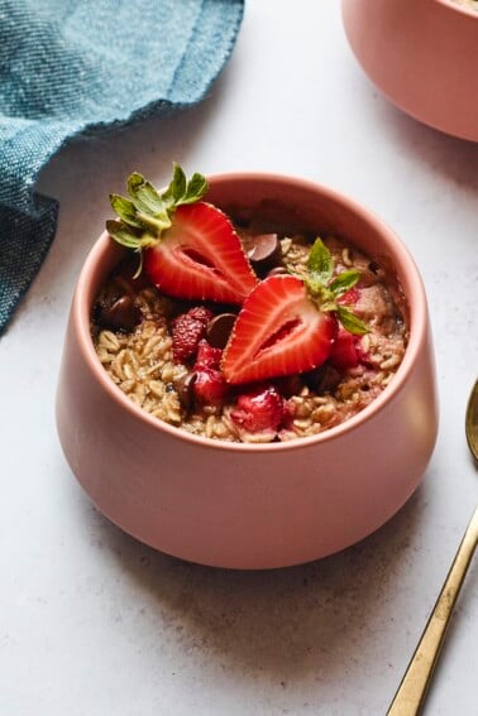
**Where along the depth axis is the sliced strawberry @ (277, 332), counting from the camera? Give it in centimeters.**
58cm.

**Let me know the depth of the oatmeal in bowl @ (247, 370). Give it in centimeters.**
58cm.

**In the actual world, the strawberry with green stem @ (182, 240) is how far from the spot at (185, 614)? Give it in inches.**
5in.

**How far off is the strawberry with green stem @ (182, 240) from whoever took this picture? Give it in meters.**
0.60m.

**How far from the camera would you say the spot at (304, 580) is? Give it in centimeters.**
60cm.

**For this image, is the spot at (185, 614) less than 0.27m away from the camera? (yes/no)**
No.

